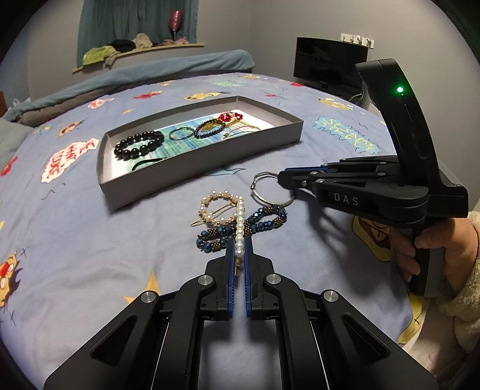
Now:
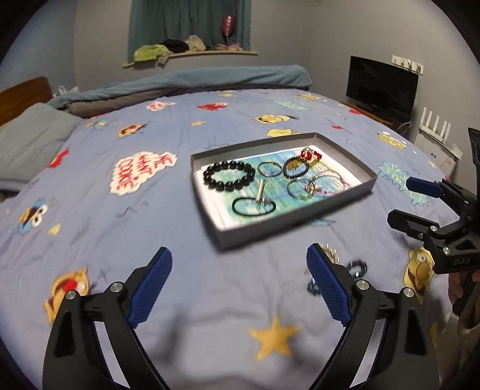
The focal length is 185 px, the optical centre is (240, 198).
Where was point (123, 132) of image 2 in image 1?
[63, 131]
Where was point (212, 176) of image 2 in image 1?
[123, 148]
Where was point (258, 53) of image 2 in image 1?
[205, 44]
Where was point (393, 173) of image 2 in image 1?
[332, 126]
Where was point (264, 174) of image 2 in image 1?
[174, 139]
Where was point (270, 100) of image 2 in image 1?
[206, 82]
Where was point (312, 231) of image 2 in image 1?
[211, 180]
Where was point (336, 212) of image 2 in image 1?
[248, 161]
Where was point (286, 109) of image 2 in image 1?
[220, 88]
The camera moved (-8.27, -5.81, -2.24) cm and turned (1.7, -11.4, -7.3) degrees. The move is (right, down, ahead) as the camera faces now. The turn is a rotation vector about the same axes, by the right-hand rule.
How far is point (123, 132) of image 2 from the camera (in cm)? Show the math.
Same point in image 1: (63, 131)
Lens distortion: too large to triangulate
Estimated depth ~ 52.1 cm
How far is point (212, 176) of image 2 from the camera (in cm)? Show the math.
Same point in image 1: (123, 148)
Lens distortion: too large to triangulate
Estimated depth ~ 32.4 cm
